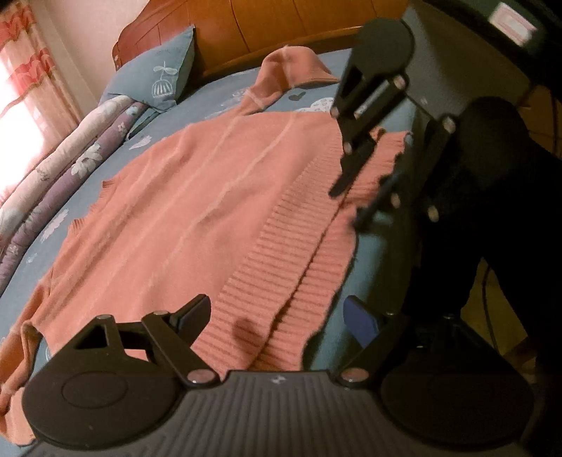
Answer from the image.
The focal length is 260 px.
Next, the distance between the point at (358,138) and the point at (86,191). Answer in cm.

~81.9 centimeters

Need depth of the point at (86,191) from the camera. Answer in cm.

~64.9 centimeters

What depth would a depth sensor at the camera report for the point at (358,138) (cm)?

~15.7 centimeters

Compute the depth of the point at (208,205) in camera coordinates. Answer in cm.

~27.6 centimeters

How far off is the point at (332,69) from whoever took this picture (cm)?

~50.6 centimeters

